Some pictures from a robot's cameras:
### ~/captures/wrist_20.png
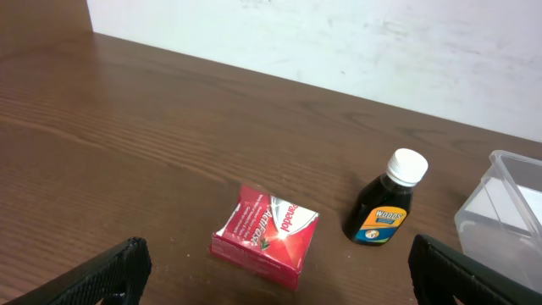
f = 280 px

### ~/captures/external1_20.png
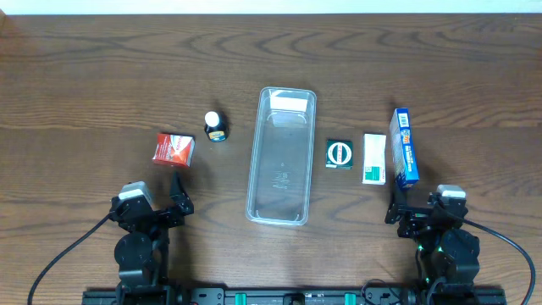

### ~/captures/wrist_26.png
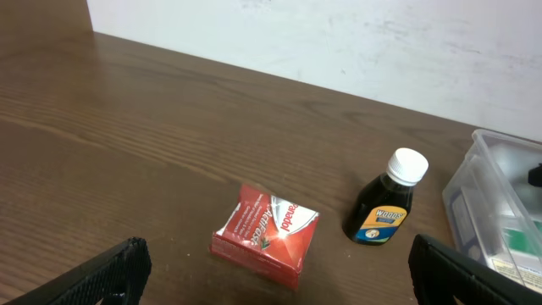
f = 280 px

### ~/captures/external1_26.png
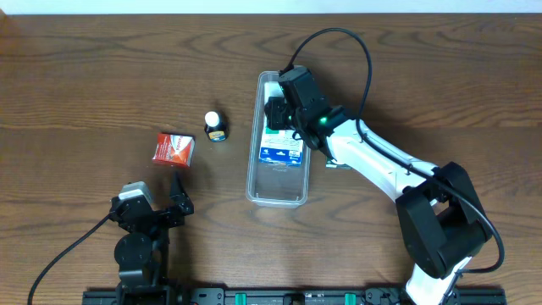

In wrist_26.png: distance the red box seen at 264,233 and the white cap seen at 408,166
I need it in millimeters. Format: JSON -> {"estimate_mm": 138}
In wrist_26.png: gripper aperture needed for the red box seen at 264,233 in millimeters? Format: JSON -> {"estimate_mm": 76}
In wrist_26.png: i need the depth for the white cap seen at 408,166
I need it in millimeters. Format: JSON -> {"estimate_mm": 233}
